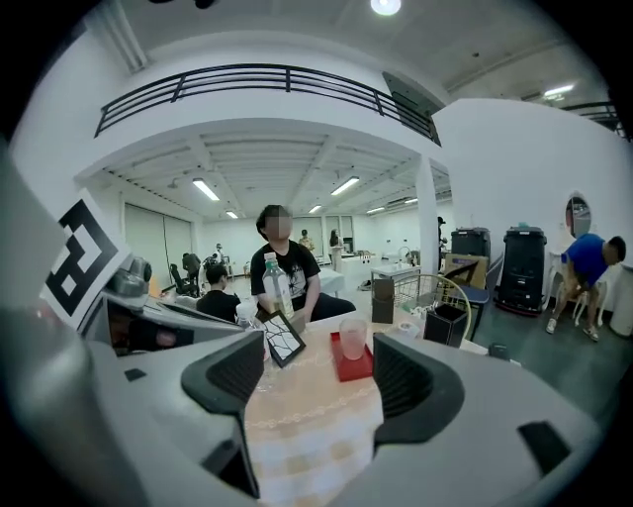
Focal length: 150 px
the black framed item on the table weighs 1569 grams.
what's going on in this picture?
a gripper is held over a table with a checkered cloth and a few items on it, in a big white room with several people around.
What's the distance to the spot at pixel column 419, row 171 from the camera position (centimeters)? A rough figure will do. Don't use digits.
two hundred eight centimetres
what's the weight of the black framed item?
it weighs 1569 grams.
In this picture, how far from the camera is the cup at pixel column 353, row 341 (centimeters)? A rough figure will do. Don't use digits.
thirty-six centimetres
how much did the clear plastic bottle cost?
i can't tell the price of the bottle from the photo.
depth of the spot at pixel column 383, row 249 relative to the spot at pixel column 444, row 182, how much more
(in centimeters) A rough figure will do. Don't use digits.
one hundred ninety-three centimetres
